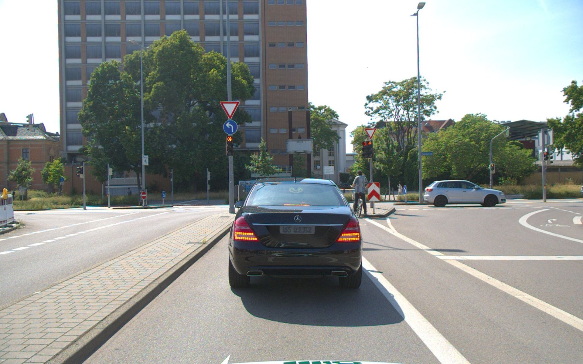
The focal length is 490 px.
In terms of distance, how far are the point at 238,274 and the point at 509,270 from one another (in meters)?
4.79

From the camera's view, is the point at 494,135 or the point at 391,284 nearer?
the point at 391,284

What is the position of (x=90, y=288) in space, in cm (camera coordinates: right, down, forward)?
(-263, 133, 626)

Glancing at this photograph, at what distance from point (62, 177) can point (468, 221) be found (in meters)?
58.9

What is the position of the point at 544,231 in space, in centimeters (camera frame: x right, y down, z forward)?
(747, 150, 1475)

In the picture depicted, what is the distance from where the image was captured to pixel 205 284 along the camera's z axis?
7.14 metres

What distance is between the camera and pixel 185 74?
58742 mm

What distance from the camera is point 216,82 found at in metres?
59.5

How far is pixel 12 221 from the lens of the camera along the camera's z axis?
1913 centimetres

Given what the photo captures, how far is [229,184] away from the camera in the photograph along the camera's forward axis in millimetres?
65652

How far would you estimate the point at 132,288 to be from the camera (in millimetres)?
6246

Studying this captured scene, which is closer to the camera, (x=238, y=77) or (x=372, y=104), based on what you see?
(x=238, y=77)

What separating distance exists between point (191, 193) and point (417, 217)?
46.5 meters

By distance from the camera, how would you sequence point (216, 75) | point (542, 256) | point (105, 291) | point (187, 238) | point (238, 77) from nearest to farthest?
1. point (105, 291)
2. point (542, 256)
3. point (187, 238)
4. point (216, 75)
5. point (238, 77)

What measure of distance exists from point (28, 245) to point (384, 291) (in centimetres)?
1010

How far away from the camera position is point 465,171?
177 feet

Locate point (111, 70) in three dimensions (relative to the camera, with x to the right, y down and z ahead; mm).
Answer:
(-21764, -12223, 57636)

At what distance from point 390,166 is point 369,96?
104ft

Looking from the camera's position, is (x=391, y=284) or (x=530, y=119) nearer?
(x=391, y=284)

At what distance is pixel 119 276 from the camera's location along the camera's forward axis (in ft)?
23.5

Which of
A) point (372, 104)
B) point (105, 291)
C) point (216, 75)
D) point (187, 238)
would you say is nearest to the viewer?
point (105, 291)

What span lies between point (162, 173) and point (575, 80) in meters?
48.1

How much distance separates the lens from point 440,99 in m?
78.9
